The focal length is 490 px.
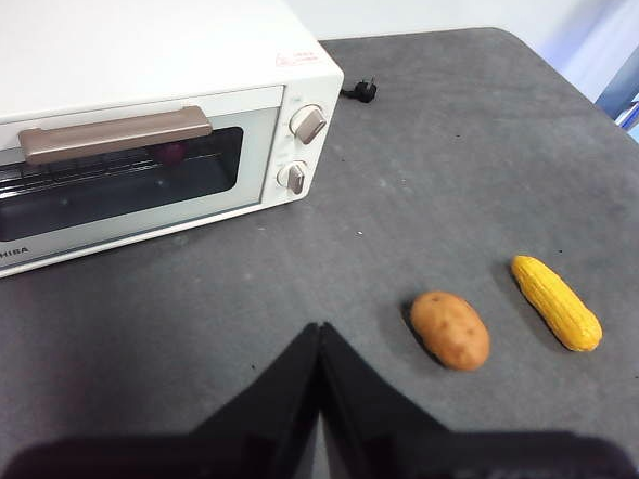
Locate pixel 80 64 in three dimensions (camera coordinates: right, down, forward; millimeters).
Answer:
(-187, -138, 388)

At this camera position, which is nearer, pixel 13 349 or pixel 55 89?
pixel 55 89

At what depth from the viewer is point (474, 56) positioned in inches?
38.40

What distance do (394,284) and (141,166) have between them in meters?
0.310

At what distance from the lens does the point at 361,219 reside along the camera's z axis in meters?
0.638

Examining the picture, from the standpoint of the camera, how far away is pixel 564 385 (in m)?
0.552

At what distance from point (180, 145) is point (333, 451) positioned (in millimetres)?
387

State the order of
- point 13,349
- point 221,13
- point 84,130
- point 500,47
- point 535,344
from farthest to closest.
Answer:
point 500,47 → point 535,344 → point 221,13 → point 13,349 → point 84,130

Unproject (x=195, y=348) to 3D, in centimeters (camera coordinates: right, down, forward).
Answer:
(-12.1, 10.7, 48.2)

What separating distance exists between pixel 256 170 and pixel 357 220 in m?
0.170

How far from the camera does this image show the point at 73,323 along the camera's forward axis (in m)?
0.471

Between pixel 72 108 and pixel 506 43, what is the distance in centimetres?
94.5

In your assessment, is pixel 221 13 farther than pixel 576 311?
No

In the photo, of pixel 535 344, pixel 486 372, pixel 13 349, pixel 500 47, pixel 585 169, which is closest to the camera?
pixel 13 349

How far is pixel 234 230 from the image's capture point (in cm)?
58.1

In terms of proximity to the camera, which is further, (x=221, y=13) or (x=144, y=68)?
(x=221, y=13)

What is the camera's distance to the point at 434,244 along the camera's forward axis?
2.099 ft

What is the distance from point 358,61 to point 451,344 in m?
0.569

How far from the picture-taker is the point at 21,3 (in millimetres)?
421

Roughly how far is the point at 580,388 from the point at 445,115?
0.472m

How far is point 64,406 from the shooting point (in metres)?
0.425

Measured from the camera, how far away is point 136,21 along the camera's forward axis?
44.0cm

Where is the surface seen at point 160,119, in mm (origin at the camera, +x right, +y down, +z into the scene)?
(-125, -94, 388)
